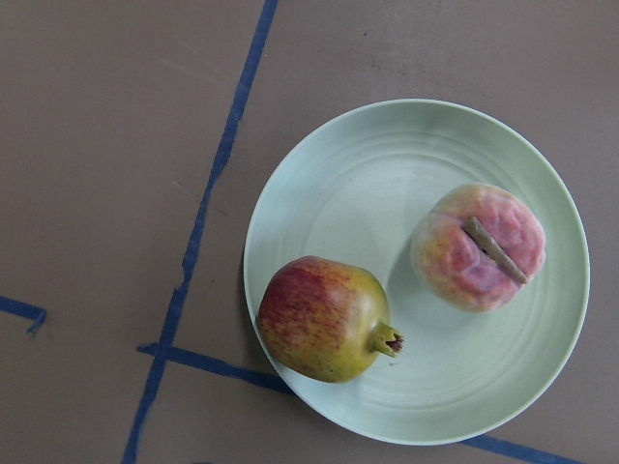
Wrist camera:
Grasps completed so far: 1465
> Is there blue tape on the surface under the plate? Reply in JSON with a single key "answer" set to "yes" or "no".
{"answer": "yes"}
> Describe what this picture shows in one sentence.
A pale green plate holding what look like a pomegranate and a pink peach-like fruit with a brown stem sits on a brown surface marked with blue tape.
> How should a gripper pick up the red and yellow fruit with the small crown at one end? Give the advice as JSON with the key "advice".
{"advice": "Grip it gently around its wide round body, keep clear of the crown, and lift it straight up off the plate."}
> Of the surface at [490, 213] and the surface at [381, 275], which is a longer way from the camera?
surface at [381, 275]
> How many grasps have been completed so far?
1465 grasps
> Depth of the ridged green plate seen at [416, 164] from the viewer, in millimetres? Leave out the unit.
322
